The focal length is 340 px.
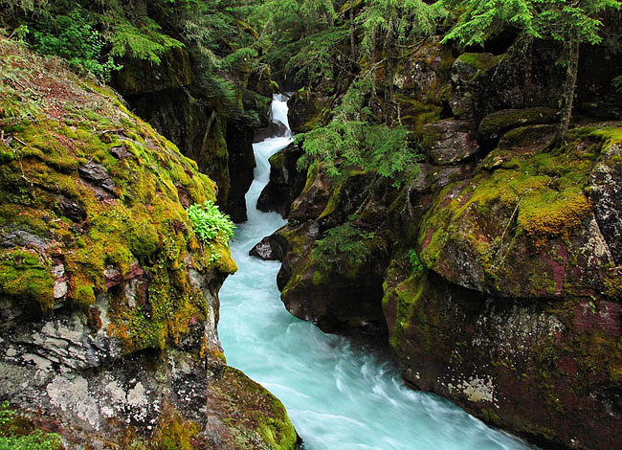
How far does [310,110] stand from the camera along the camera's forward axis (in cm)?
1698

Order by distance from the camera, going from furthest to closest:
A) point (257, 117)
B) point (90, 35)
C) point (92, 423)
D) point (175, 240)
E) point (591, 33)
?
point (257, 117), point (90, 35), point (591, 33), point (175, 240), point (92, 423)

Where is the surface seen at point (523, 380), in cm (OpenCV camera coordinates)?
(346, 252, 557)

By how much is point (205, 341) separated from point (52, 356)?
161 centimetres

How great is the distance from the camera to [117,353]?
3.04m

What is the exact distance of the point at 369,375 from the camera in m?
8.05

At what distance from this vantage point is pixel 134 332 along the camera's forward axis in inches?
124

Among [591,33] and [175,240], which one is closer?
[175,240]

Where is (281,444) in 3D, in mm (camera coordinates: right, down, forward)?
(-375, 2823, 4414)

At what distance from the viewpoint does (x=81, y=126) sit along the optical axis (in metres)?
3.76

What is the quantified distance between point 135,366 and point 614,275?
6236 mm

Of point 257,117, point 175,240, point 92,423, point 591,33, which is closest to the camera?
point 92,423

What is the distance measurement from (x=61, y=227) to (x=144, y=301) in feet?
3.15

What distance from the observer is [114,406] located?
3.05m

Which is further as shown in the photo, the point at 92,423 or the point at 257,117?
the point at 257,117

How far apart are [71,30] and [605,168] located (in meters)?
9.10

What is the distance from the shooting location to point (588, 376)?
5082 millimetres

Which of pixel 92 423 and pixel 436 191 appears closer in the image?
pixel 92 423

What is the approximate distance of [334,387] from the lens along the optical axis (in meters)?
7.79

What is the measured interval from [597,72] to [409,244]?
4.96 m

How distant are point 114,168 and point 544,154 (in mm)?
6902

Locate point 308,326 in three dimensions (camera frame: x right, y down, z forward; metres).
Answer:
(-0.07, 2.89, 9.84)

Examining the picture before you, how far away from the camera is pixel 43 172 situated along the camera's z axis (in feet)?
9.96
